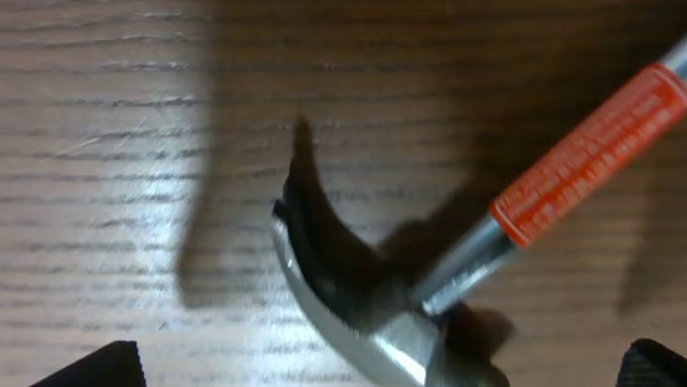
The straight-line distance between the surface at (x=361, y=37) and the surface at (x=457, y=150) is three centimetres.
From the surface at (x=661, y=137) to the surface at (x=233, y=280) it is nine centimetres.
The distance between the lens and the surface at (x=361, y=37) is eight centimetres.
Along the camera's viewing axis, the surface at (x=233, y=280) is eleven centimetres out.
